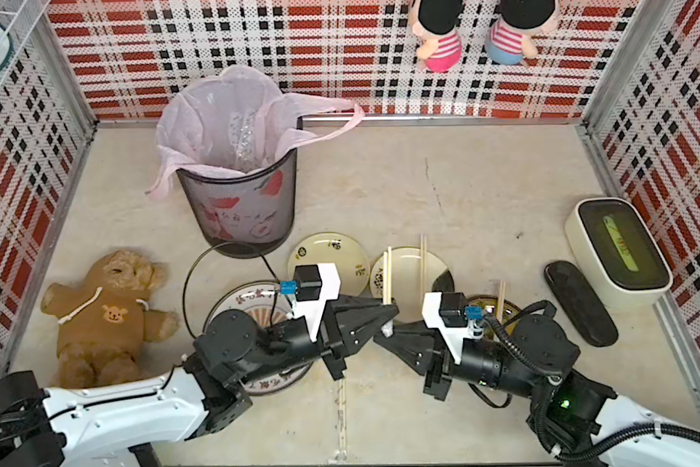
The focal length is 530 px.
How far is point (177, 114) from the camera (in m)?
0.889
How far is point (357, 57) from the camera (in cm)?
116.8
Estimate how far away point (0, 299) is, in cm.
94.6
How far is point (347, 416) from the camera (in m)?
0.825
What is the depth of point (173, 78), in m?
1.195
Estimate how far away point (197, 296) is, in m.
0.967
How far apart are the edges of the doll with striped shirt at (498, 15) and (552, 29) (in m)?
0.100
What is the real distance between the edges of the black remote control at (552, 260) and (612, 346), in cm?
16.4
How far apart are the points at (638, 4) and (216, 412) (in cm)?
105.0
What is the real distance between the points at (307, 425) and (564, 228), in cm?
60.8
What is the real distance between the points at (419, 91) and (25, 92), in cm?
84.0
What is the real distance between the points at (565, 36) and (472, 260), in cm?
51.6
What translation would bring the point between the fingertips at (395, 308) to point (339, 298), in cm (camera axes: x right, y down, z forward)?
-6.9, -1.3, -0.4
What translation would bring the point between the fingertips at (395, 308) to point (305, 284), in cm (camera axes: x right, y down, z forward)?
-10.8, -4.7, -8.2
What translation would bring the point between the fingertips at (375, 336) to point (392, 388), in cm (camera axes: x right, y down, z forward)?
4.5, 13.2, 16.0
